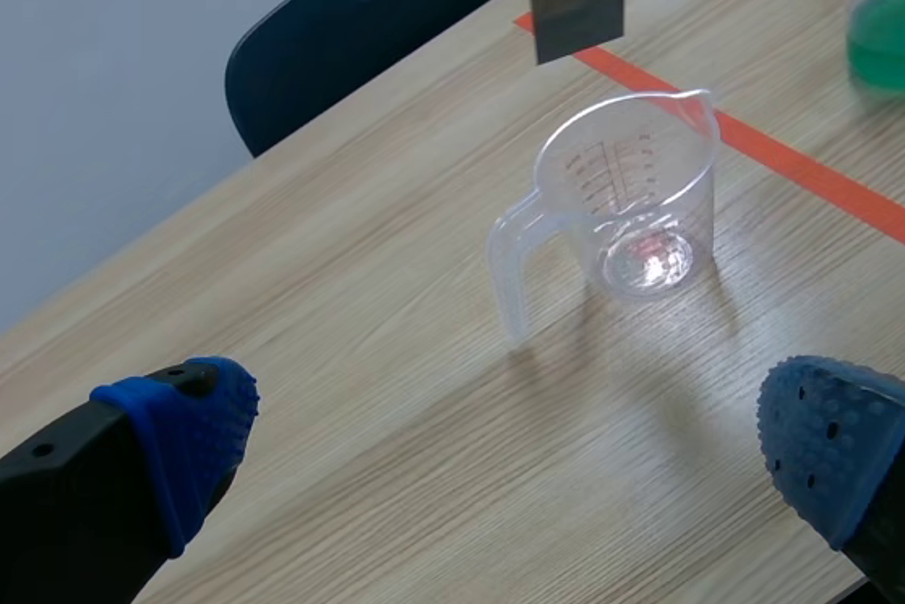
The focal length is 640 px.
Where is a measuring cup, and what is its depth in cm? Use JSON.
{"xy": [623, 172], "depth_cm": 37.1}
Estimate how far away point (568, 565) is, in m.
0.304
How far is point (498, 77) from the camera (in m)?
0.564
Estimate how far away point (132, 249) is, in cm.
63.4
